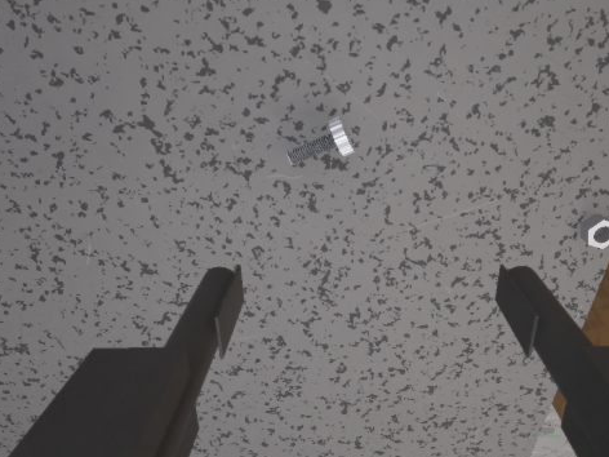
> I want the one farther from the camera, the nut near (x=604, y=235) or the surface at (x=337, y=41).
nut near (x=604, y=235)
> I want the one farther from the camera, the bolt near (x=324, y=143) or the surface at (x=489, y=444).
surface at (x=489, y=444)
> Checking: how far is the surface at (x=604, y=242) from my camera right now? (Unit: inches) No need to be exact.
9
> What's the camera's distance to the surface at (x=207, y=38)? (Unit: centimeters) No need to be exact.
20
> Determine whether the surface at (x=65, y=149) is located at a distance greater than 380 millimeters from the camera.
No.
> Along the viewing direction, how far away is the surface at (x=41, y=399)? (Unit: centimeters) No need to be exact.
31
